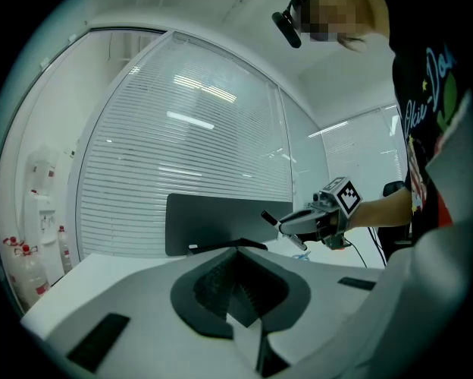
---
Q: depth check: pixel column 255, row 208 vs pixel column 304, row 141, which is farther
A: Pixel column 304, row 141.
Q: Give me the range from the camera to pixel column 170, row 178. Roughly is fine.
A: 42 cm.
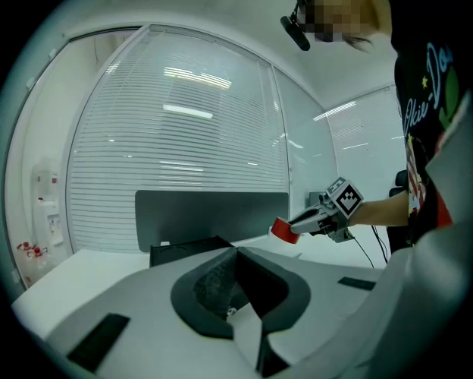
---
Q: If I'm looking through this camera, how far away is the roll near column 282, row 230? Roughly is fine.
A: 29 cm.
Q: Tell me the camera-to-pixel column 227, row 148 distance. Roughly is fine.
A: 56 cm.
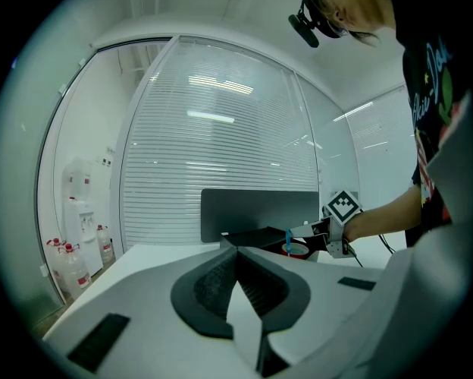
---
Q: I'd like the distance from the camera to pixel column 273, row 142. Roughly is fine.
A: 66 cm.
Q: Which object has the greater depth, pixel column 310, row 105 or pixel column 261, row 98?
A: Pixel column 310, row 105.
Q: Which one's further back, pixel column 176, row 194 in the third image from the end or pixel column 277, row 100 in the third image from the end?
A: Pixel column 277, row 100 in the third image from the end.
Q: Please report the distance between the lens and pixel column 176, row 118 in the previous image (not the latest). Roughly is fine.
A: 44 cm.
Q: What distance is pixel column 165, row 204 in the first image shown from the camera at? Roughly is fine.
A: 40 cm.
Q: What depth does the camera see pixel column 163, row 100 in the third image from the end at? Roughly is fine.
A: 41 cm.
